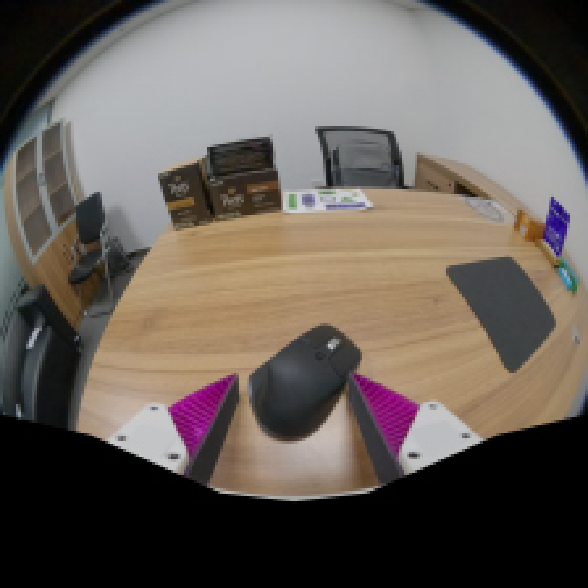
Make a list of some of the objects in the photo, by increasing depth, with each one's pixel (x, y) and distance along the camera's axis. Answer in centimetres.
1. black box: [232, 158]; 39.4 cm
2. brown cardboard box: [182, 185]; 39.6 cm
3. brown cardboard box: [248, 192]; 43.9 cm
4. white printed paper: [329, 200]; 50.6 cm
5. black chair: [353, 156]; 82.7 cm
6. wooden cabinet: [434, 174]; 100.8 cm

